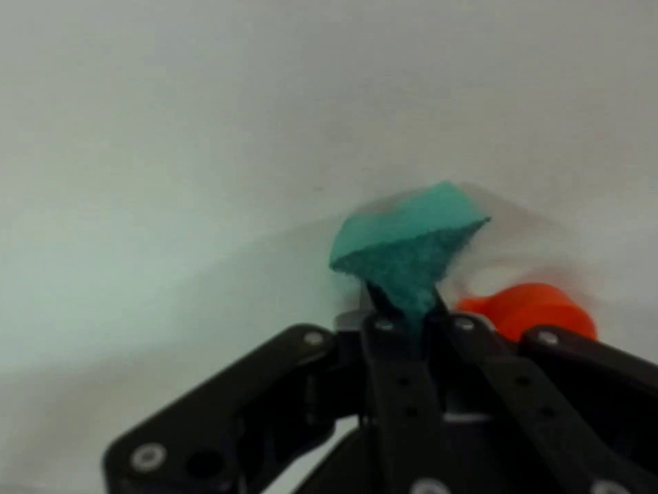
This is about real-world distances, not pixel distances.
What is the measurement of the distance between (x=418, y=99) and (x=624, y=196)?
84mm

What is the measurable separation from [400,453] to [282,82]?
0.377 ft

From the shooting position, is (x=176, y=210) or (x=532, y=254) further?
(x=532, y=254)

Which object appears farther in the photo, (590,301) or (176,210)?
(590,301)

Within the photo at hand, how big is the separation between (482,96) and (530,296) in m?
0.073

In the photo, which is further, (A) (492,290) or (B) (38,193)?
(A) (492,290)

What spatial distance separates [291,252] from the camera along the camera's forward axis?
0.578 feet

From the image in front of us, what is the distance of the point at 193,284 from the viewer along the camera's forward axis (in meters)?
0.176

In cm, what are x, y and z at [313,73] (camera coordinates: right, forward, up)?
(-0.5, 15.4, 5.3)

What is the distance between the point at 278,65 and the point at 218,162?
0.116 ft

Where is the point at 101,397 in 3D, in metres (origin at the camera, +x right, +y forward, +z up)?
(-0.088, 0.189, -0.058)

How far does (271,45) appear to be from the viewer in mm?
149

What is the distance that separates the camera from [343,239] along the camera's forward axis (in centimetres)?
16.5

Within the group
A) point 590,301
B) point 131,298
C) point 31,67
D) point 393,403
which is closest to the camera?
point 393,403

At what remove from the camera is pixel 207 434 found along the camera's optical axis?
8.8 cm

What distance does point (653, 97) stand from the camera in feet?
0.558

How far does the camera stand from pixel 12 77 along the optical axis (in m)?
0.143

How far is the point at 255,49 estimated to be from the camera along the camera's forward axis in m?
0.149

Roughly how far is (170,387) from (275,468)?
0.098 metres

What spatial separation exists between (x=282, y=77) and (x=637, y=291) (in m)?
0.155

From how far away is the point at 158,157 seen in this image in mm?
157

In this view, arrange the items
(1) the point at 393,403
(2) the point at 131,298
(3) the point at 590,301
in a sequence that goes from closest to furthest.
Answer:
(1) the point at 393,403 < (2) the point at 131,298 < (3) the point at 590,301

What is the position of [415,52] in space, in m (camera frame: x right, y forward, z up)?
(0.026, 0.155, 0.059)
